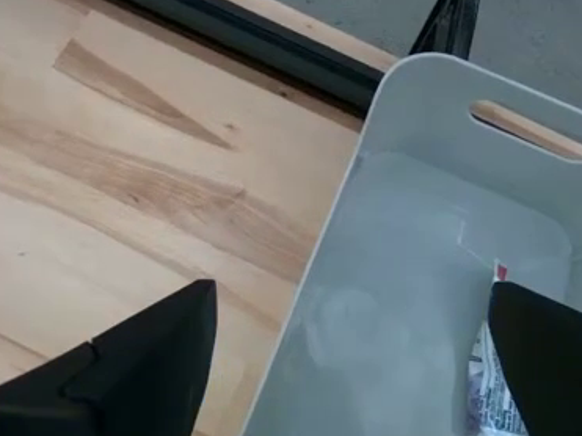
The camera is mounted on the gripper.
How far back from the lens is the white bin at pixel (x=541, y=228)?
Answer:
~0.262 meters
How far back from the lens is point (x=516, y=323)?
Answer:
~0.091 meters
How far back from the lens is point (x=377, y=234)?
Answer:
~0.256 meters
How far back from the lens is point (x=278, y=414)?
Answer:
~0.233 meters
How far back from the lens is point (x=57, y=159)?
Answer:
~0.256 meters
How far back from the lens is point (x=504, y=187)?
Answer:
~0.258 meters
